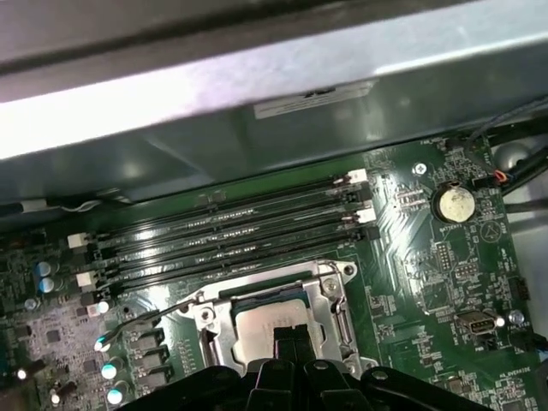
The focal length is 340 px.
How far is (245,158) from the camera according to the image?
142 millimetres

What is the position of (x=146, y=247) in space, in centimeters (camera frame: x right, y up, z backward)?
(-6.9, -2.1, -18.7)

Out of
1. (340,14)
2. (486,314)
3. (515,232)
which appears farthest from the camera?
(515,232)

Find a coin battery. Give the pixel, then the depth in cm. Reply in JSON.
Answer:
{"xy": [454, 203], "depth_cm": 18.6}

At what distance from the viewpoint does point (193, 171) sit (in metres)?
0.148

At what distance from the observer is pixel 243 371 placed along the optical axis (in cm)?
17.9

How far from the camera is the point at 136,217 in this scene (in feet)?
0.617

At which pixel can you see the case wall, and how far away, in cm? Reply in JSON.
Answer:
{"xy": [256, 119], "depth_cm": 8.9}

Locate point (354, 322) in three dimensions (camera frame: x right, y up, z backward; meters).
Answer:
(0.046, -0.064, -0.190)

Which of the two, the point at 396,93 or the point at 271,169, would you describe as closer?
the point at 396,93

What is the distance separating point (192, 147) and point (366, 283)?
13.1 cm

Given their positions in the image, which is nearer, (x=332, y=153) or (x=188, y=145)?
(x=188, y=145)

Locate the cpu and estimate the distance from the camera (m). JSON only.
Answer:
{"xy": [265, 318], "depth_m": 0.181}

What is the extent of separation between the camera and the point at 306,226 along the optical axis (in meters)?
0.188

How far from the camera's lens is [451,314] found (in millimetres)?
191

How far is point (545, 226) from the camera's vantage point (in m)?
0.208

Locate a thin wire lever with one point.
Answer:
(145, 320)

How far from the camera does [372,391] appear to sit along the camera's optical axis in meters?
0.100

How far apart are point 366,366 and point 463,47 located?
187 mm

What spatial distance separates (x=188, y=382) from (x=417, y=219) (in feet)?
0.489

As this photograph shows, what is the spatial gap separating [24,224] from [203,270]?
0.095 metres
